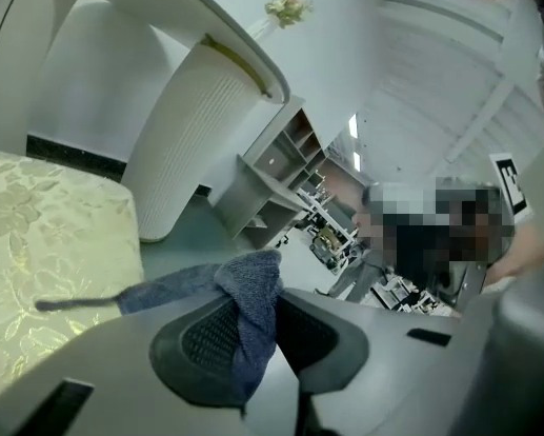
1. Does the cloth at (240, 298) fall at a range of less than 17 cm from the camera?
Yep
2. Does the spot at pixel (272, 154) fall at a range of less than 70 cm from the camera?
Nope
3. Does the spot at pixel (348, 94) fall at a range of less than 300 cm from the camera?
Yep
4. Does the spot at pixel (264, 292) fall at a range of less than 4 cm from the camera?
Nope
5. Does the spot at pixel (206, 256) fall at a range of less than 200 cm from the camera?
Yep
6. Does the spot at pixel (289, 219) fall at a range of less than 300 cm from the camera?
Yep
